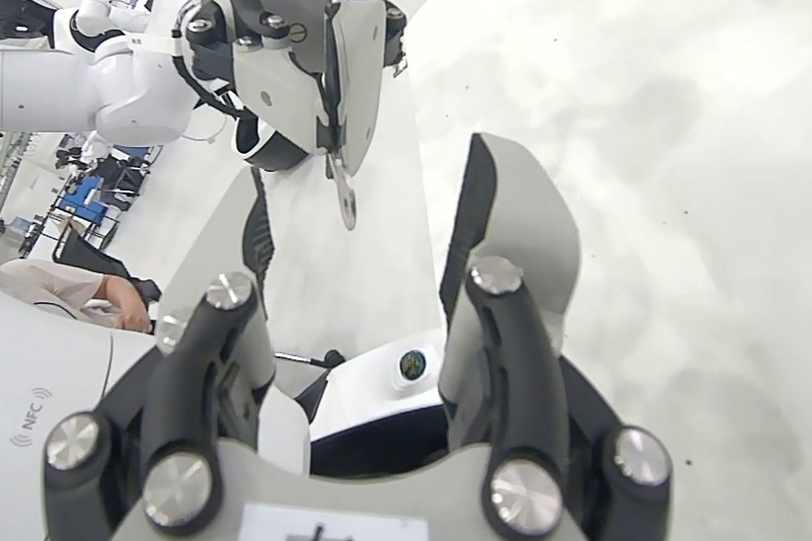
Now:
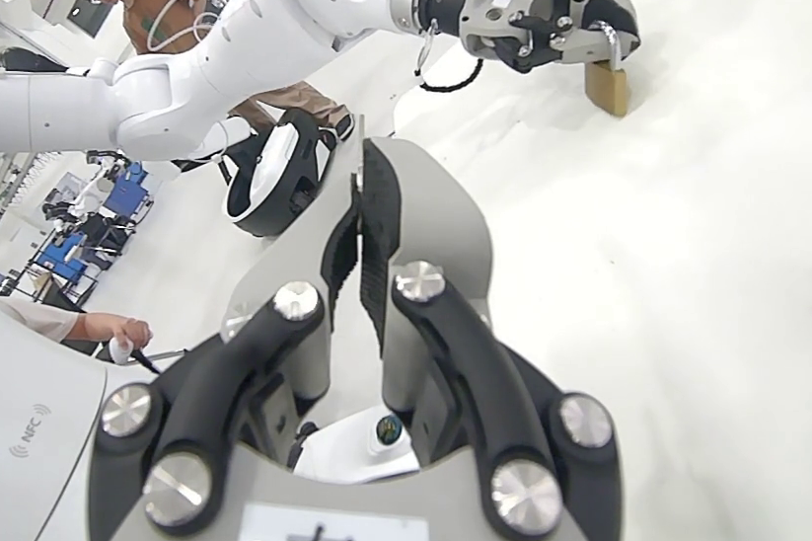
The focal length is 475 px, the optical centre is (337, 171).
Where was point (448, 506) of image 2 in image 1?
on the gripper
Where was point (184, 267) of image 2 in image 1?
[201, 205]
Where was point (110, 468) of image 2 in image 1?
on the gripper
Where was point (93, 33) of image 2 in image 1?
out of view
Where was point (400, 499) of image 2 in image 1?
on the gripper
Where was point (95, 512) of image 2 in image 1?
on the gripper
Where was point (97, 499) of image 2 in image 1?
on the gripper
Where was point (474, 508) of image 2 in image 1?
on the gripper
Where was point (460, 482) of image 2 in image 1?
on the gripper
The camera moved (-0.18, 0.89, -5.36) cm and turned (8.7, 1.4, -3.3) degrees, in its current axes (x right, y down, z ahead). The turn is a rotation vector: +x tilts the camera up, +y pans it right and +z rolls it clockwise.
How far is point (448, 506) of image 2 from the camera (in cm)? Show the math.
Same point in image 1: it moves with the camera, so can't triangulate
Depth ≈ 6.1 cm
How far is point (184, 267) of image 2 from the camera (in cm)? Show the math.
Same point in image 1: (201, 205)
Lens distortion: small
With the camera's turn undone = (201, 205) rotated by (-8.7, -1.4, 3.3) degrees = (181, 271)
Parallax in y = 271 - 267 = 4 px, too small to triangulate
Depth ≈ 344.6 cm
